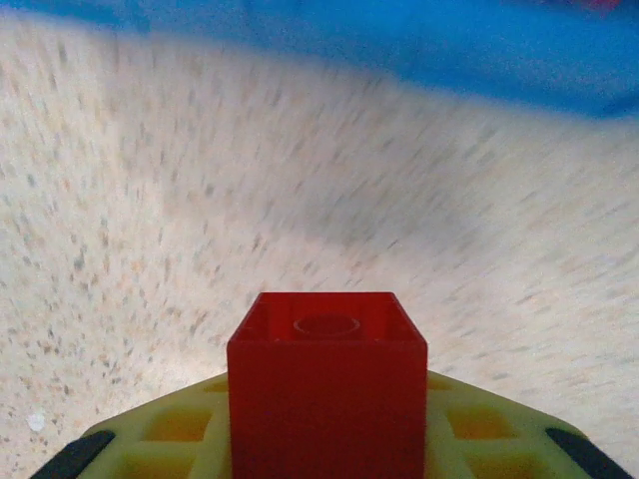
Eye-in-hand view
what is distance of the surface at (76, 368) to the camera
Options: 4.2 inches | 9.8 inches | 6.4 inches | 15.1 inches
6.4 inches
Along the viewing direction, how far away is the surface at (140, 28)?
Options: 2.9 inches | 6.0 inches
6.0 inches
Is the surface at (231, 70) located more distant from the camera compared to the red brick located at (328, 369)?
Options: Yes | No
Yes
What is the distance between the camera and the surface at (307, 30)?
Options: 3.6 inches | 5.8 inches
5.8 inches
